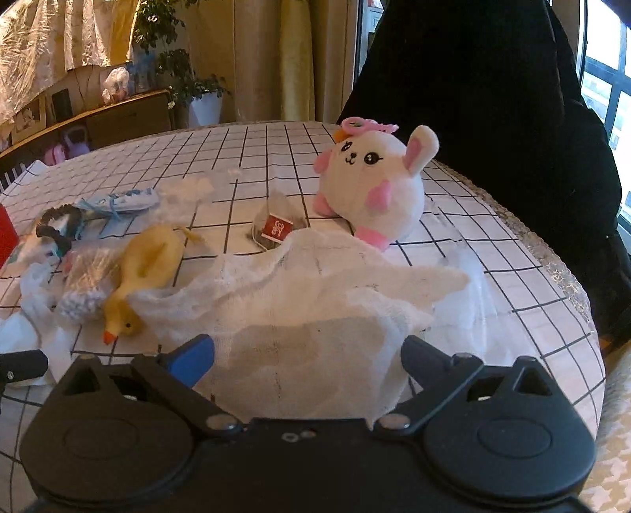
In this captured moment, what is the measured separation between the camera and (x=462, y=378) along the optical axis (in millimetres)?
72

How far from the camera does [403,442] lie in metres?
0.050

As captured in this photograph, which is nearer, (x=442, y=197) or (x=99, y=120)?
(x=442, y=197)

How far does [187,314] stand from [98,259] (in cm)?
12.0

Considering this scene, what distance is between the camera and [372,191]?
208 millimetres

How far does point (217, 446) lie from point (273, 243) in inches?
7.55

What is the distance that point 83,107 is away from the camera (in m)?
1.278

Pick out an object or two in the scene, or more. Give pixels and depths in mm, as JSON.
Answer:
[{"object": "tea bag", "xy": [276, 229], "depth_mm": 230}, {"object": "white gauze cloth", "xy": [315, 300], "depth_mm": 146}, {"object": "yellow rubber duck", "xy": [146, 268], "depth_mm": 194}]

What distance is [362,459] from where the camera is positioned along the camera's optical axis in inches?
1.80

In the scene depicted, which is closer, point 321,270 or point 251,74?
point 321,270

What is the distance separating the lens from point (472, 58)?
14.45 inches

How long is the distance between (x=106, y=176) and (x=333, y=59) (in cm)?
136.4

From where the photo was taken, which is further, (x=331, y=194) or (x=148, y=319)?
(x=331, y=194)

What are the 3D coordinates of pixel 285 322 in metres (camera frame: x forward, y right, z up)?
(0.145, -0.012, -0.026)

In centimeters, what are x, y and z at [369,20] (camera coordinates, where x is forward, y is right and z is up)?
(113.6, 32.3, 134.2)

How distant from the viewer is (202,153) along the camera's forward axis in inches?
16.84

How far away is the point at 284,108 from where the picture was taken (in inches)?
55.82

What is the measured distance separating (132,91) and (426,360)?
2003mm
